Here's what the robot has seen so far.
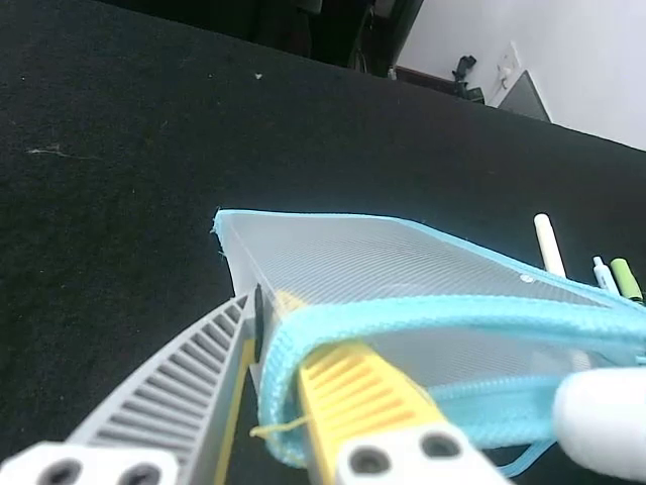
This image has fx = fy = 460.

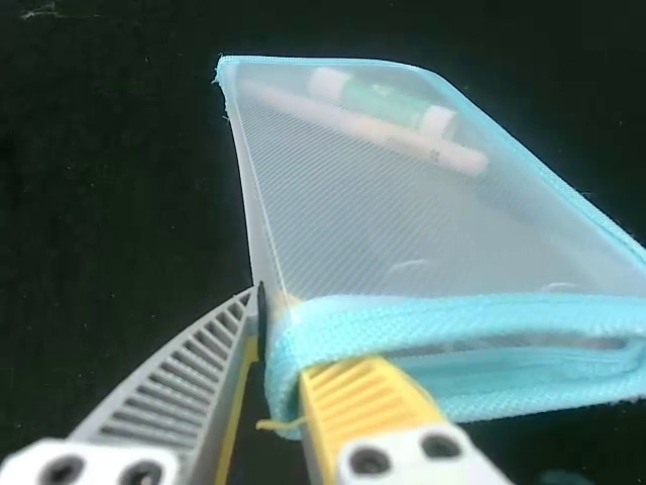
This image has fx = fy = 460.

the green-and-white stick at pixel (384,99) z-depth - 26.0 cm
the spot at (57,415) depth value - 22.6 cm
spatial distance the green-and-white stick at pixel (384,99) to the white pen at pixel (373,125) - 1.9 cm
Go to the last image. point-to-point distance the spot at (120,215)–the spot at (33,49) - 11.5 cm
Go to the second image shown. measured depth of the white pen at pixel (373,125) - 25.3 cm
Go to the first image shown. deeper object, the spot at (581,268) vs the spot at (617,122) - the spot at (617,122)
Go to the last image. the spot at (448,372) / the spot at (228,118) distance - 18.7 cm
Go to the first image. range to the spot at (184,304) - 27.4 cm
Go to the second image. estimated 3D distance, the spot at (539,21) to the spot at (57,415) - 37.0 cm
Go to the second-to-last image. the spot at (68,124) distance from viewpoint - 34.7 cm
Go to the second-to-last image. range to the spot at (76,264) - 27.5 cm
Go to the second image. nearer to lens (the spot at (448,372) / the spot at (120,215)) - the spot at (448,372)
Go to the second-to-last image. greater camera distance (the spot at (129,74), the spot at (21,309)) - the spot at (129,74)
